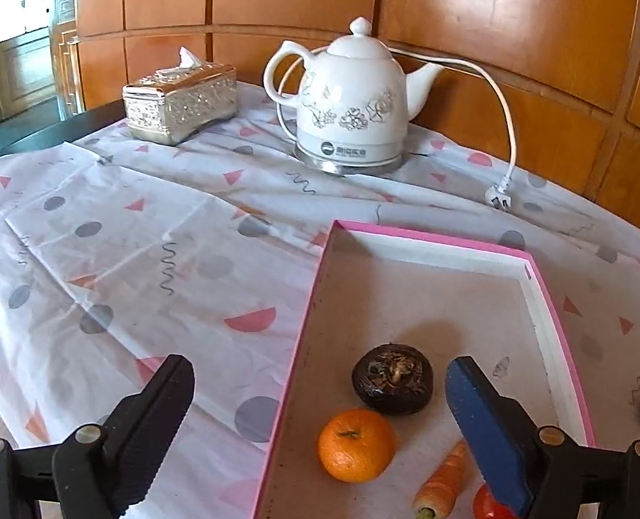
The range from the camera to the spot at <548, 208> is 42.7 centimetres.
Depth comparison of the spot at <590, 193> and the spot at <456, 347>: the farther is the spot at <590, 193>.
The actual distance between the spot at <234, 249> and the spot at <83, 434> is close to 26.4 centimetres.
